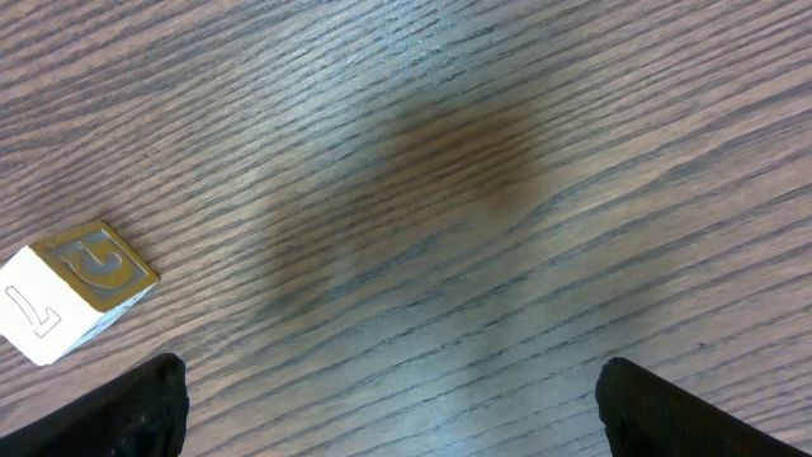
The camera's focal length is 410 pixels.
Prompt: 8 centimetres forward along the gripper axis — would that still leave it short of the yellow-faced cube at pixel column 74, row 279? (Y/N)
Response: N

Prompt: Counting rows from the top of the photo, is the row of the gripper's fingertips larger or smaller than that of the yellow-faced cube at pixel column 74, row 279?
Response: larger

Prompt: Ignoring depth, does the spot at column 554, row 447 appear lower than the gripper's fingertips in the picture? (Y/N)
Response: Y

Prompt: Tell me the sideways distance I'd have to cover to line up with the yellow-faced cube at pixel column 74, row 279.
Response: 10.7 centimetres left

